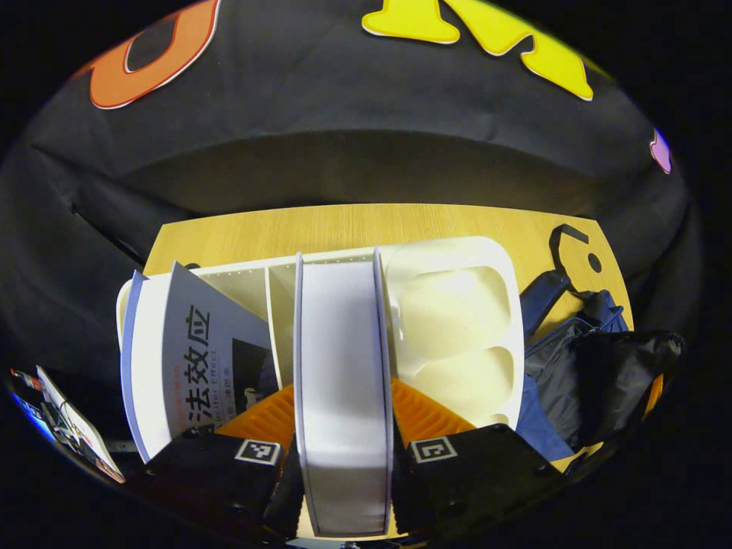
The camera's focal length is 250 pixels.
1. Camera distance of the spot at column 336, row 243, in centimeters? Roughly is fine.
Approximately 38 centimeters.
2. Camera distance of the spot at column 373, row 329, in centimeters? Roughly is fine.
Approximately 12 centimeters.
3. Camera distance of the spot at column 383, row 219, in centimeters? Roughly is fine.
Approximately 41 centimeters.
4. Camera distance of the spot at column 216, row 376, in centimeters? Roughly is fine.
Approximately 10 centimeters.
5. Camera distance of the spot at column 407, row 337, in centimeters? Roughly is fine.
Approximately 16 centimeters.
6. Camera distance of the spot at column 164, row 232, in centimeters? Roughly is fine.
Approximately 39 centimeters.
